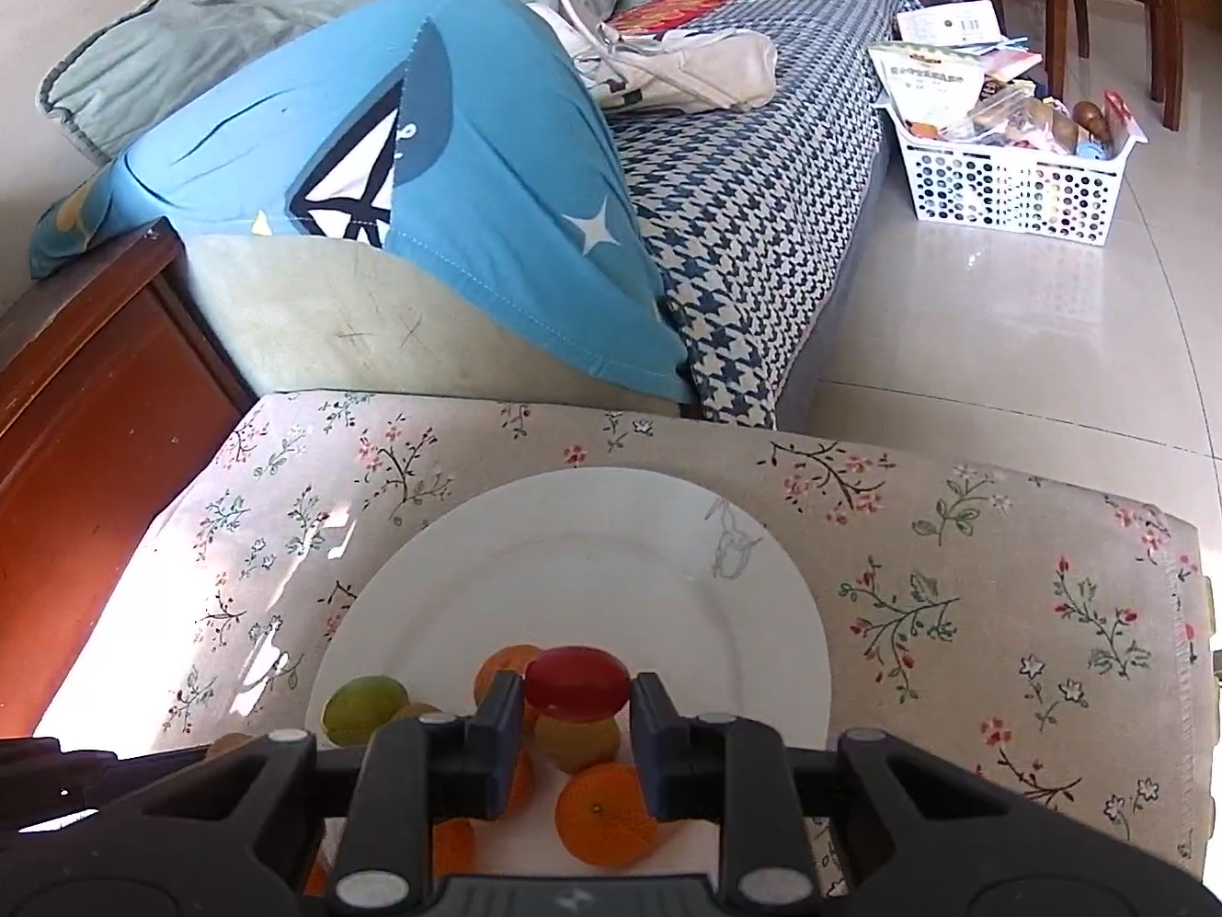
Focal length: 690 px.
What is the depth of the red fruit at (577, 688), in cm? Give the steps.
Actual span ≈ 1.6 cm
Endpoints: (577, 646), (577, 721)
Apparent span = 721 − 646 = 75 px
Distance = focal length × actual span / apparent span = 690 × 1.6 / 75 = 14.7 cm
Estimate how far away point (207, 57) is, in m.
0.501
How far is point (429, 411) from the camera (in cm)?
37.3
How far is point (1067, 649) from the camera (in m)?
0.196
